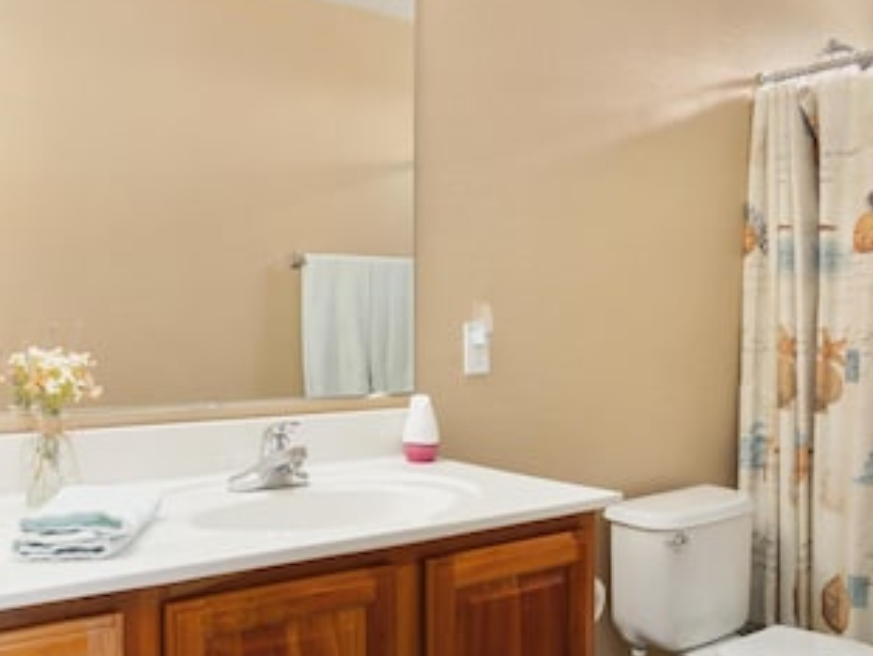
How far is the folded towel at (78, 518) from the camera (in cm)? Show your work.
Endpoints: (18, 522), (154, 522)
Actual span ~ 17.9 cm
Span in pixels = 154 - 18 = 136 px
Focal length ~ 900 px
Distance from the camera = focal length * actual span / span in pixels = 900 * 17.9 / 136 = 118.5 cm
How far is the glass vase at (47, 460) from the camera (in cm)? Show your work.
Endpoints: (50, 413), (40, 507)
Actual span ~ 15.4 cm
Span in pixels = sqrt((50 - 40)**2 + (507 - 413)**2) = 95 px
Distance from the camera = focal length * actual span / span in pixels = 900 * 15.4 / 95 = 145.9 cm
